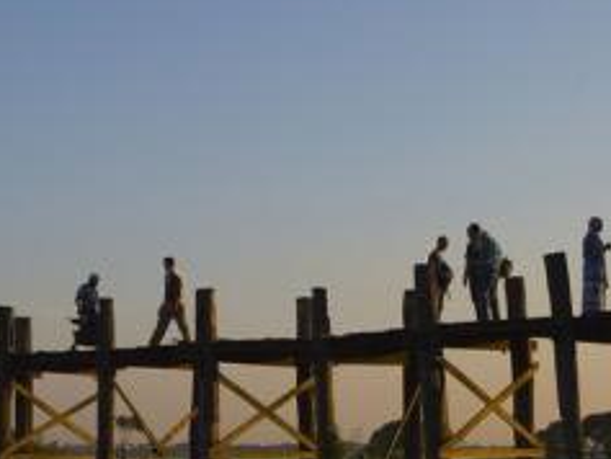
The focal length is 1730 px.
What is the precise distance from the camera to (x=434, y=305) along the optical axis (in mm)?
21148

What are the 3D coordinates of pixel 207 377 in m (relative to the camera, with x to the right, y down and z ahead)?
(-1.32, 2.00, 23.23)

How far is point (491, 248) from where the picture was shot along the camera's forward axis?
70.6 feet

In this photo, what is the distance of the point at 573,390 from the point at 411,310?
3048 mm

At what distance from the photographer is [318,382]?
22.3 m

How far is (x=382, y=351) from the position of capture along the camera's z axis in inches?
874

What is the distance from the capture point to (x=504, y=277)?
836 inches

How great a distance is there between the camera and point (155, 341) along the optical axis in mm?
24256

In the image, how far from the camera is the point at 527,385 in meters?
21.4

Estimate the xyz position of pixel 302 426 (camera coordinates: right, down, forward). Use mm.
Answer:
(-35, 2687, 23421)

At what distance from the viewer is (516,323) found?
2020 cm

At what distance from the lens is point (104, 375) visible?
24.7 m

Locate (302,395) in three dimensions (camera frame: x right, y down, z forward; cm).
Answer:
(-3, 225, 2330)
